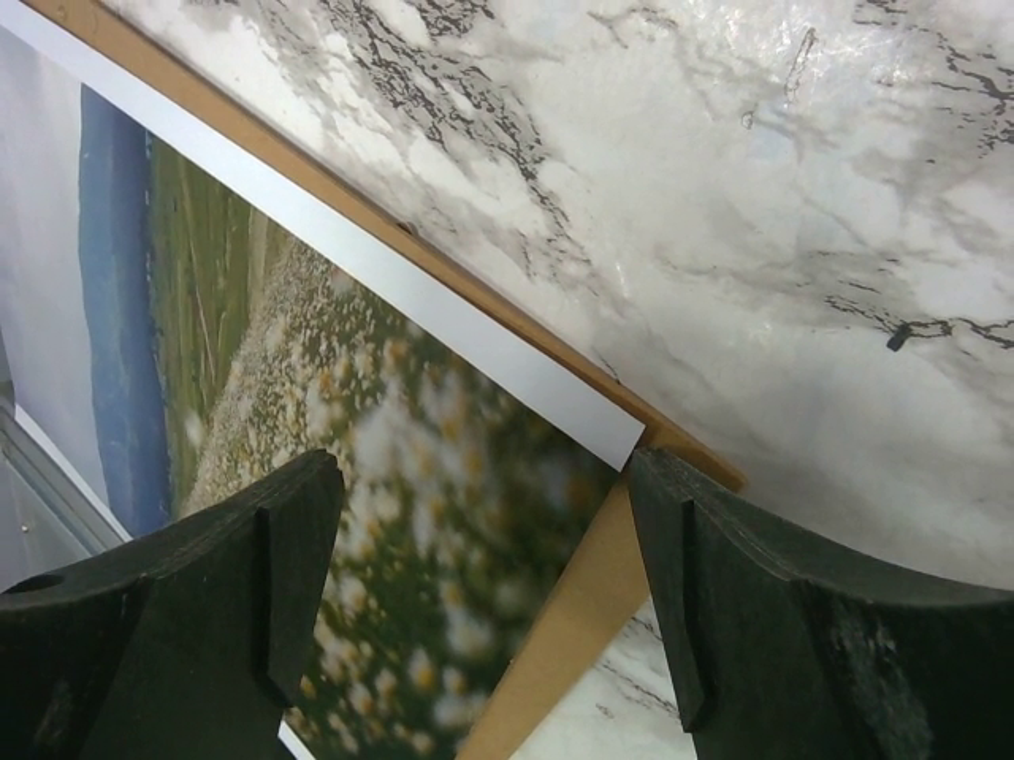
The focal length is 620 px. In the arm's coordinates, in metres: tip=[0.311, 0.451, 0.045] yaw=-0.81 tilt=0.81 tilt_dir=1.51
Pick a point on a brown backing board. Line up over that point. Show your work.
Brown backing board: pixel (571, 623)
Going straight down, the gripper lands at: (539, 434)
Offset right in the picture ≈ 0.009 m
Offset up in the picture ≈ -0.059 m
Picture right, in the arm's axes = (cos(yaw), sin(yaw)) = (cos(-0.81), sin(-0.81)) = (0.689, -0.724)
Picture up, in the arm's axes = (-sin(yaw), cos(yaw)) = (0.724, 0.689)
Move = offset right * picture right + offset up * picture up = 0.009 * (0.689, -0.724) + (-0.059) * (0.724, 0.689) = (-0.037, -0.047) m
Target = tip + move = (0.311, 0.451) + (-0.037, -0.047) = (0.274, 0.404) m
Distance to move = sqrt((-0.037)^2 + (-0.047)^2) = 0.060 m
Lined up to begin with (within 0.02 m)? 0.060 >= 0.02, so no
